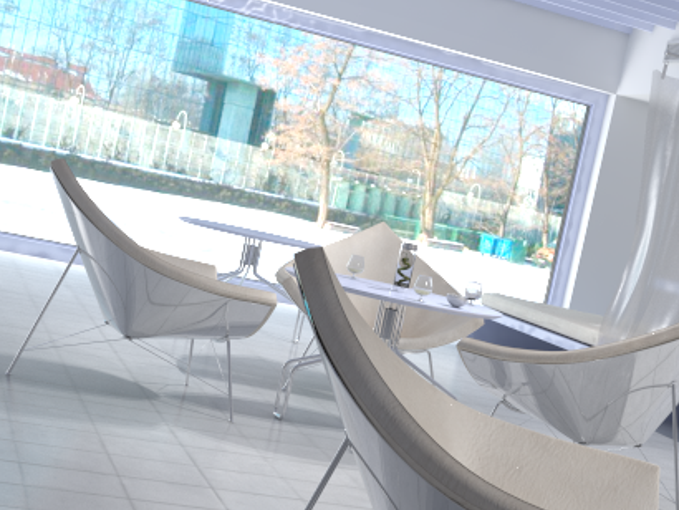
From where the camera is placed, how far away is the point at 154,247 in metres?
11.9

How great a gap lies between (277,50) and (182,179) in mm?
1274

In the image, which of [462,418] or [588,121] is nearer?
[462,418]

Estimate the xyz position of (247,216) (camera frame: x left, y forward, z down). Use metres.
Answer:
(0.72, 12.02, -0.31)

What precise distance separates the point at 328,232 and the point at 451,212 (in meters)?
1.07

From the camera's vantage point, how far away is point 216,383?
5.95 m

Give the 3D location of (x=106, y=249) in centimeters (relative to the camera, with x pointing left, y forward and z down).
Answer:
(75, 498, -2)

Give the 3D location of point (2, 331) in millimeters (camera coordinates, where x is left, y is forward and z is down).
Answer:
(1351, 6190, 317)

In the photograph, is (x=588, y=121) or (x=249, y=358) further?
(x=588, y=121)

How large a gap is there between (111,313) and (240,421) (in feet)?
1.87

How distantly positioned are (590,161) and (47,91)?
4138mm

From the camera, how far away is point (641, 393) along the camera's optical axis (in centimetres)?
471

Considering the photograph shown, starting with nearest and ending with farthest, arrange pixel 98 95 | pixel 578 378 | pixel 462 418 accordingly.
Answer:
pixel 462 418 → pixel 578 378 → pixel 98 95

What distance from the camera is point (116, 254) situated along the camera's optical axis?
4956mm

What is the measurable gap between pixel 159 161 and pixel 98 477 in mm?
8079

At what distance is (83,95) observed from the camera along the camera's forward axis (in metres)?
11.6

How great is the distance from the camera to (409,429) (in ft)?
6.72

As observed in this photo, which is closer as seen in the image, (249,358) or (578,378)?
(578,378)

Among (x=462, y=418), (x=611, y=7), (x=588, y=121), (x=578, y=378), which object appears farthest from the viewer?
(x=588, y=121)

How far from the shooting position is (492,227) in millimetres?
12555

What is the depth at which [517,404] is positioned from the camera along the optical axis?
487cm

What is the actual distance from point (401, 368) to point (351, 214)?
960 cm

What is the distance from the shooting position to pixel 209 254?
1198 cm
